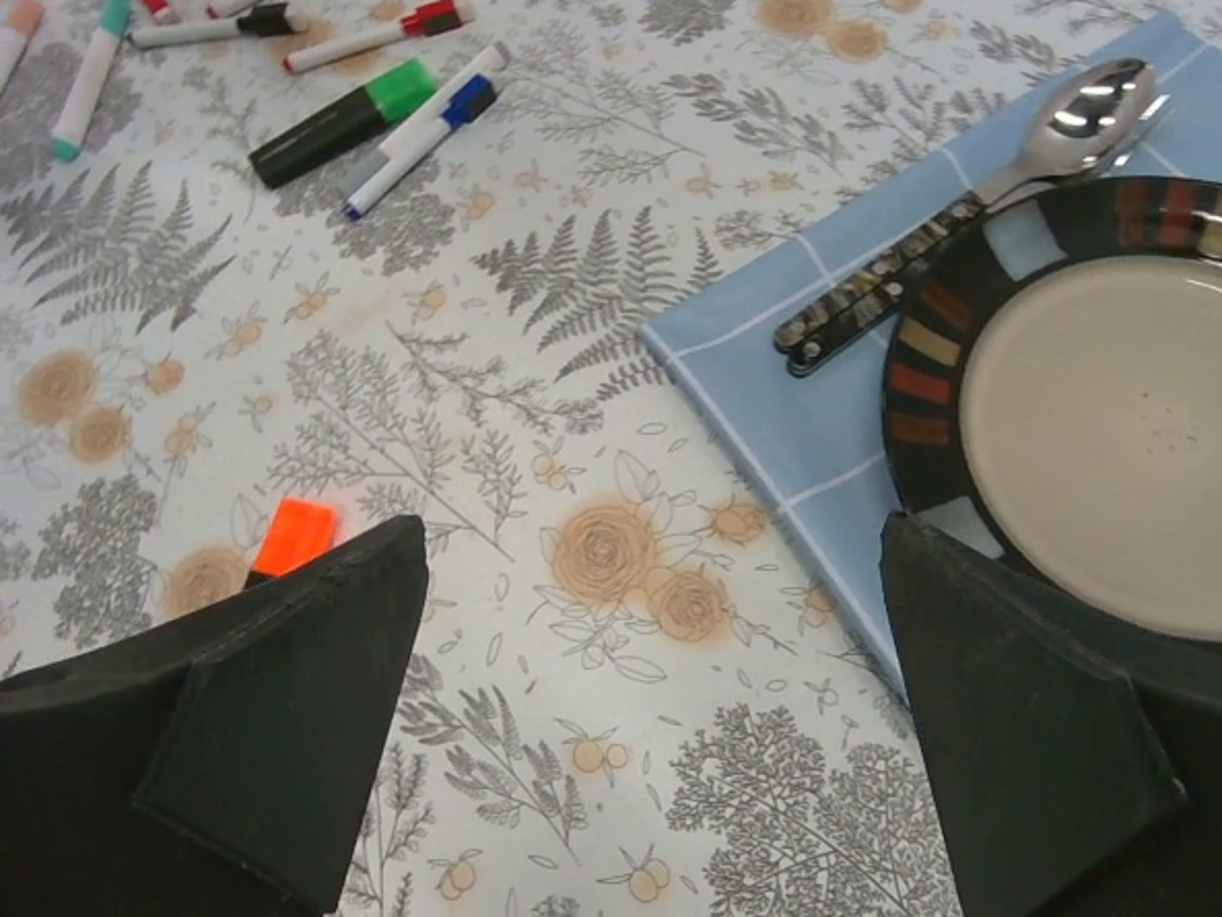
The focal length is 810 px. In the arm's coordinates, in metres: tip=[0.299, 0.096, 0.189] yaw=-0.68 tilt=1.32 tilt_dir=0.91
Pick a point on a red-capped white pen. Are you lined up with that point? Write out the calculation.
Red-capped white pen: at (442, 15)
Going straight down, the gripper lands at: (703, 679)
Gap right in the picture ~ -0.137 m
Gap up in the picture ~ 0.359 m
Picture right, in the arm's axes = (cos(yaw), sin(yaw)) = (cos(-0.68), sin(-0.68)) = (0.778, -0.629)
Picture up, in the arm's axes = (-sin(yaw), cos(yaw)) = (0.629, 0.778)
Move = gap right * picture right + gap up * picture up = -0.137 * (0.778, -0.629) + 0.359 * (0.629, 0.778) = (0.119, 0.365) m
New position = tip + move = (0.299, 0.096) + (0.119, 0.365) = (0.418, 0.461) m
Length of the move = sqrt(0.119**2 + 0.365**2) = 0.384 m
Lined up (within 0.02 m)? 0.384 >= 0.02, so no
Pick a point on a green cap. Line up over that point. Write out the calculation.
Green cap: at (404, 87)
Going straight down, the gripper lands at: (703, 679)
Gap right in the picture ~ -0.149 m
Gap up in the picture ~ 0.300 m
Picture right, in the arm's axes = (cos(yaw), sin(yaw)) = (cos(-0.68), sin(-0.68)) = (0.778, -0.629)
Picture up, in the arm's axes = (-sin(yaw), cos(yaw)) = (0.629, 0.778)
Move = gap right * picture right + gap up * picture up = -0.149 * (0.778, -0.629) + 0.300 * (0.629, 0.778) = (0.073, 0.327) m
New position = tip + move = (0.299, 0.096) + (0.073, 0.327) = (0.372, 0.423) m
Length of the move = sqrt(0.073**2 + 0.327**2) = 0.335 m
Lined up before the move (within 0.02 m)? 0.335 >= 0.02, so no
